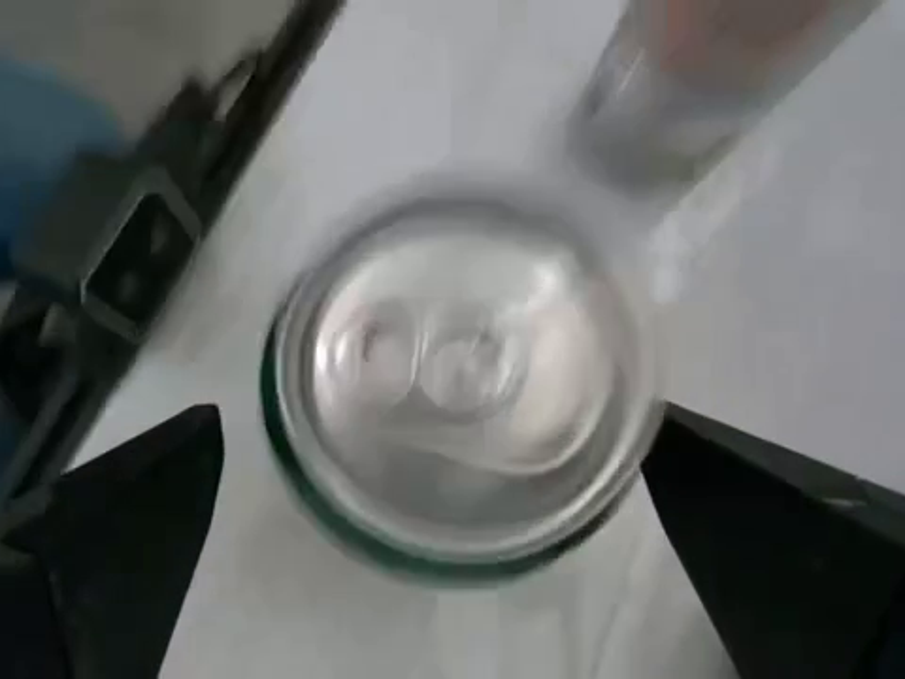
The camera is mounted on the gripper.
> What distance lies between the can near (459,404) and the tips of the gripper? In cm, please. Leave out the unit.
2.0
